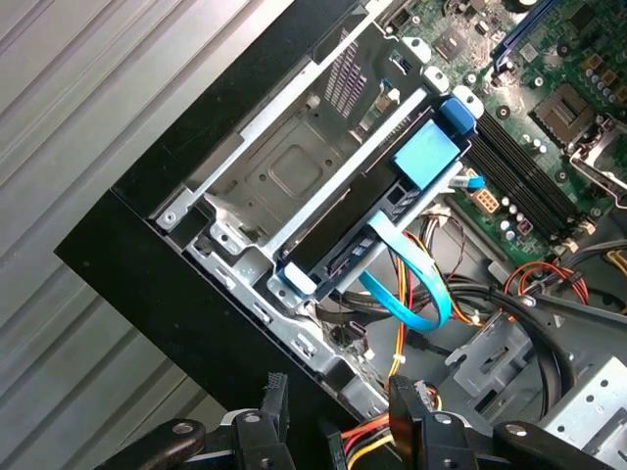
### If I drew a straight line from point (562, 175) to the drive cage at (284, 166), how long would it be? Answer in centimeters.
23.8 centimeters

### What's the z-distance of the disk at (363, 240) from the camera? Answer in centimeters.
18.4 centimeters

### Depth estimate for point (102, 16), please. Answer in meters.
0.318 meters

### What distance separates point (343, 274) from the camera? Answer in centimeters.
18.8 centimeters

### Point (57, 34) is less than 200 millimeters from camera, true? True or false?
false

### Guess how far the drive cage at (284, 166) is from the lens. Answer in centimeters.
32.8 centimeters

